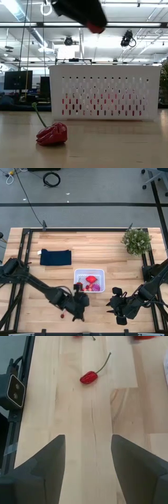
Measure the gap from the fingertips to the little pepper @ (88, 378).
Answer:
I estimate 19.3 cm.
